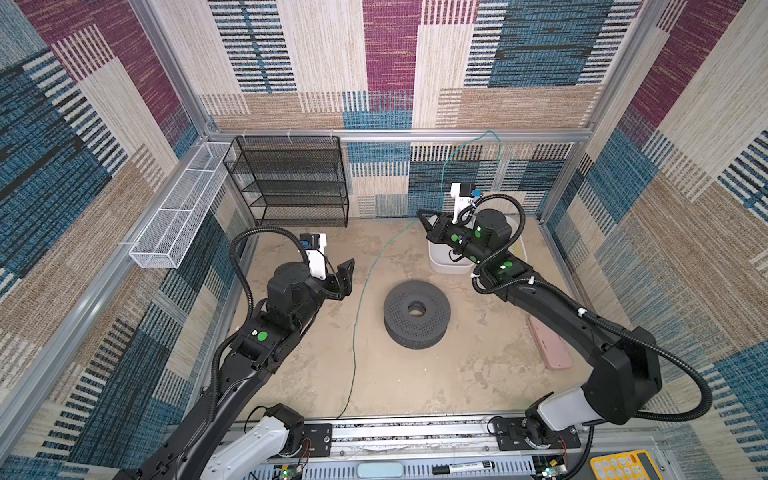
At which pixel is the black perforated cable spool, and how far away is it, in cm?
(427, 331), 86.1 cm
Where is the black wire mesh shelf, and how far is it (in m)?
(283, 181), 1.127 m
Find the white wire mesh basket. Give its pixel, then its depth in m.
(158, 246), 0.702 m
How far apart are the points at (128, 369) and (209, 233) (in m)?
0.446
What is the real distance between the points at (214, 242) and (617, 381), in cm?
107.9
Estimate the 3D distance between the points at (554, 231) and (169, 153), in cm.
133.0
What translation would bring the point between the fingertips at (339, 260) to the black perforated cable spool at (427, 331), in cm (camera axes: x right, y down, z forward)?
22.2, 20.7, 16.2
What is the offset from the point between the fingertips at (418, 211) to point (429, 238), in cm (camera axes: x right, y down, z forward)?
1.6, 6.8, -6.9
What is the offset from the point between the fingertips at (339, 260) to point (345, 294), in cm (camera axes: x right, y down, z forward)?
2.3, 6.8, -7.3
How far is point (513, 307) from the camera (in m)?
0.985
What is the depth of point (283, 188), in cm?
114.3
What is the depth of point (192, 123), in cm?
90.7
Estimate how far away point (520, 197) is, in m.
1.221
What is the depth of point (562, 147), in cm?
105.2
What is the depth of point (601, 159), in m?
0.947
